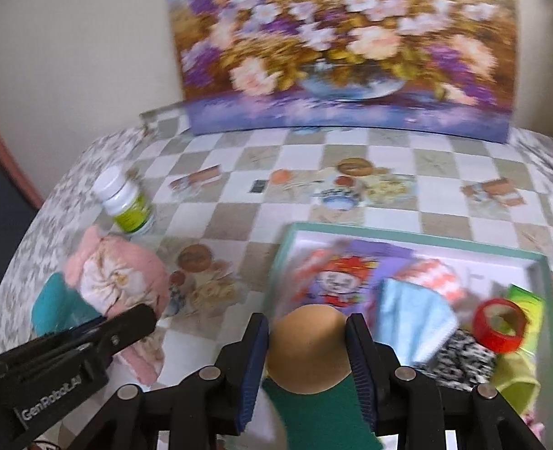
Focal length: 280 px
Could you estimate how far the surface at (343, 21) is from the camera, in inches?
Approximately 12.9 in.
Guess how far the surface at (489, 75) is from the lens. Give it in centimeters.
Approximately 29.0 cm.
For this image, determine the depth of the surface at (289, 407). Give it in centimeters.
Approximately 15.4 cm.
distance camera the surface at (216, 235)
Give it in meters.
Approximately 0.347 m.
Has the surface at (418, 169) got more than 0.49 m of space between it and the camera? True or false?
False.
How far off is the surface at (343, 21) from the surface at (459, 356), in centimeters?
Approximately 44.4 cm.
